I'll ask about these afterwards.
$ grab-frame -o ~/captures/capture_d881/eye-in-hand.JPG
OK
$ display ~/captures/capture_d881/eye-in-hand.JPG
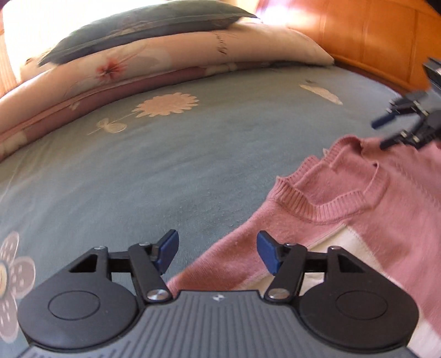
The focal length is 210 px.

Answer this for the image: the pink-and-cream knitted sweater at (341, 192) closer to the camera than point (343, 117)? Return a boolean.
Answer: true
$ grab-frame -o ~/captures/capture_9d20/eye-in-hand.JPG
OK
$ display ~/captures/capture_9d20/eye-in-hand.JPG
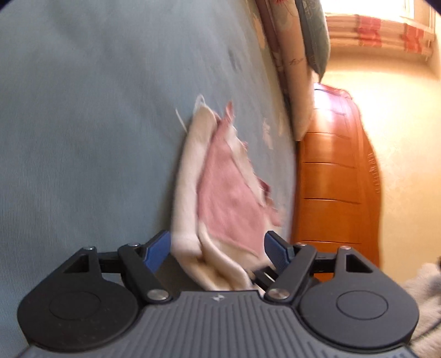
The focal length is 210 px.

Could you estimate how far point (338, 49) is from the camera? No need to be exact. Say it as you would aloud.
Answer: one hundred seventy-three centimetres
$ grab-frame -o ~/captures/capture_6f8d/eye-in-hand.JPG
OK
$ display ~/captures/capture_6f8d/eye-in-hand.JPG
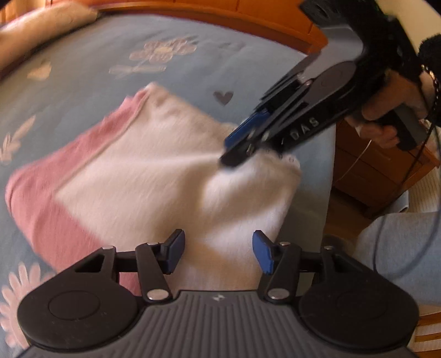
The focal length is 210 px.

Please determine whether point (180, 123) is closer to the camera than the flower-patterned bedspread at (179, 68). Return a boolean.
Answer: true
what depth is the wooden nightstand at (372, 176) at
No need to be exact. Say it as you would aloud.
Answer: sixty-five centimetres
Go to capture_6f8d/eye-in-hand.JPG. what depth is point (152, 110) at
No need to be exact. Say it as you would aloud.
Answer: twenty-four centimetres
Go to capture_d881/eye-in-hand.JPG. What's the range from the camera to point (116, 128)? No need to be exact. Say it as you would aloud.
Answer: thirty-six centimetres
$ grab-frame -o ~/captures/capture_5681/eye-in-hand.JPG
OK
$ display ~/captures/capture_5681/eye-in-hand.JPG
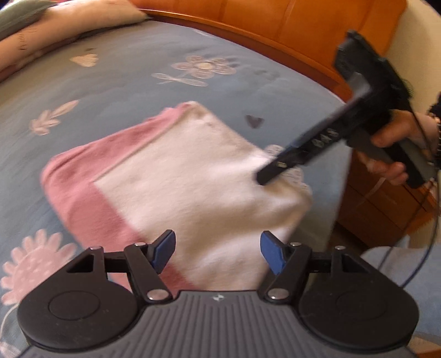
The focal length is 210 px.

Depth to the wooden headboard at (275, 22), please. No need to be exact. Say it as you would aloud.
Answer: fifty-four centimetres
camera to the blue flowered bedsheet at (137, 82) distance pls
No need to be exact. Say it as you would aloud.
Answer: thirty-eight centimetres
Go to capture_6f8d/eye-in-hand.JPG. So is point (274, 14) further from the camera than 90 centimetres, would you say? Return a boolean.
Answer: false
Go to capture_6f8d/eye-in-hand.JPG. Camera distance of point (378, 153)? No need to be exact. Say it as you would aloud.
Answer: fifty-five centimetres
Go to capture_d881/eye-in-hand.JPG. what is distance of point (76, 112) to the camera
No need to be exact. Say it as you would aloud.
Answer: forty-four centimetres
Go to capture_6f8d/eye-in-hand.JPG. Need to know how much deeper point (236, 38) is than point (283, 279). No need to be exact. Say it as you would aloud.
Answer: forty-three centimetres
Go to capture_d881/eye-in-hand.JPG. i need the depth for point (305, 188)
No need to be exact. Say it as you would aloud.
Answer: twenty-one centimetres
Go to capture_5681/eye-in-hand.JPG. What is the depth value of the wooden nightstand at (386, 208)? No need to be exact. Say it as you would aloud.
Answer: fifty-eight centimetres
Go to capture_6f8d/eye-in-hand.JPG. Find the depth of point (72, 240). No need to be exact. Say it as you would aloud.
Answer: sixteen centimetres
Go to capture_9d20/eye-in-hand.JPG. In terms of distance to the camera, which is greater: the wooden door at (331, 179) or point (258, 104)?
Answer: the wooden door at (331, 179)
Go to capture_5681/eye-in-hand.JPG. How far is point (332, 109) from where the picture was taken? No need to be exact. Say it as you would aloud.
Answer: fifty centimetres
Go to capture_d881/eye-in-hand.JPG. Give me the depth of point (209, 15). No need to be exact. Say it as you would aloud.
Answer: forty-nine centimetres
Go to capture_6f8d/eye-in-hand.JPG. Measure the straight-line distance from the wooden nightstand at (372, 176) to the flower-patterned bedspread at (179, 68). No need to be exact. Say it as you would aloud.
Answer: seventy-seven centimetres
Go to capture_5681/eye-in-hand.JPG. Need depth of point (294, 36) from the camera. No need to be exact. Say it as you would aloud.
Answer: fifty-four centimetres
